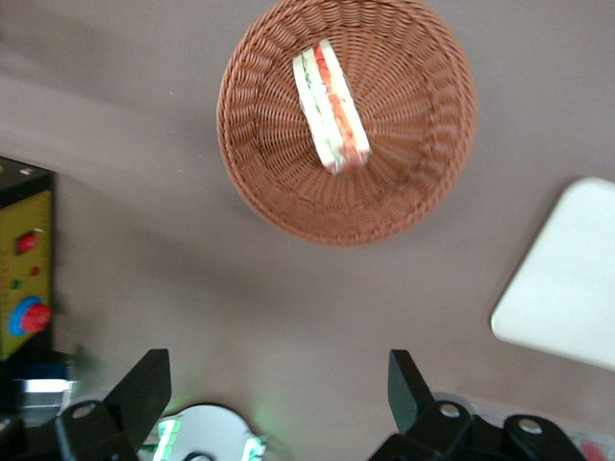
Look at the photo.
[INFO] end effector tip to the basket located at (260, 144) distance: 366 millimeters
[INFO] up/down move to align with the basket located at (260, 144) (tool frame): 115 millimeters up
